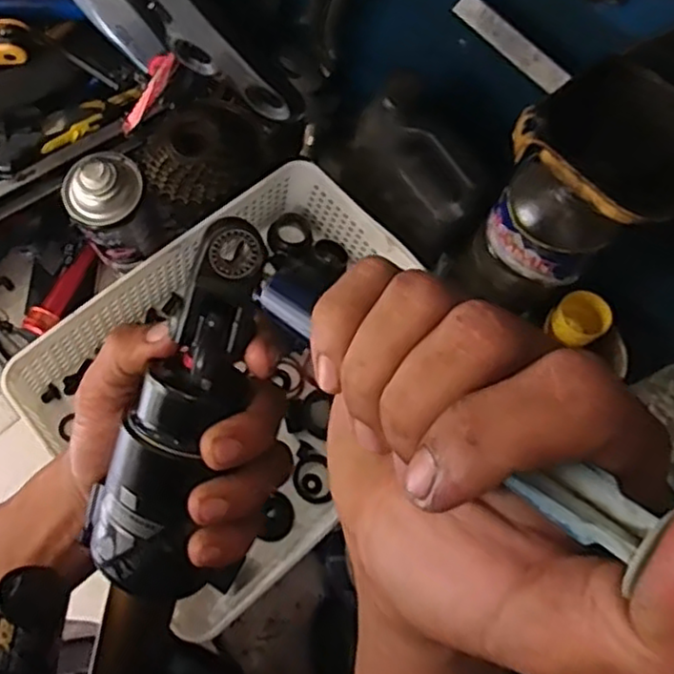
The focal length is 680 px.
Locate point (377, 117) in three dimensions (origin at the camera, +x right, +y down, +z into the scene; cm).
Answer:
(3.2, -18.3, 55.7)

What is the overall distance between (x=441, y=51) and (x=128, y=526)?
1.469 ft

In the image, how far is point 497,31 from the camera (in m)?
0.47

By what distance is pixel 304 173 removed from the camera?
61.4cm

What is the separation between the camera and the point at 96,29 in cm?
59.8

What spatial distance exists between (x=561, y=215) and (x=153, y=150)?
1.102ft

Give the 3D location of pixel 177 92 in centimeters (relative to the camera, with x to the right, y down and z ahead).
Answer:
(-15.6, -24.1, 63.0)

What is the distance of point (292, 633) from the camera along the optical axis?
581 millimetres

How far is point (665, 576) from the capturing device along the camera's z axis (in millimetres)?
153

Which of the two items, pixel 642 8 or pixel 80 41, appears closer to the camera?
pixel 642 8

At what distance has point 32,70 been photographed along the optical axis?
568 mm

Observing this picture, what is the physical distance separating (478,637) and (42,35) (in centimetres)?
61.3

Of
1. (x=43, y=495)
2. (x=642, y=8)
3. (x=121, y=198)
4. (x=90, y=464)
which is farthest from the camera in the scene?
(x=121, y=198)

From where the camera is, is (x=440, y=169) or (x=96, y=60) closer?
(x=440, y=169)

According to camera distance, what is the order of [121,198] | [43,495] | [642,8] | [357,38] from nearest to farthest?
1. [43,495]
2. [642,8]
3. [121,198]
4. [357,38]

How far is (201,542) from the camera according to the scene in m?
0.28

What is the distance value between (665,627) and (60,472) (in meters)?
0.28

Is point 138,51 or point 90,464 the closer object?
point 90,464

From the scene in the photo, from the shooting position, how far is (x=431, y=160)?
544 mm

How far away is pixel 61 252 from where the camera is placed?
628mm

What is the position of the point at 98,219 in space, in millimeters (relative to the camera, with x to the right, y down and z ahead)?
(-184, -91, 499)

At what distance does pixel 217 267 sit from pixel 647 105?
0.29m
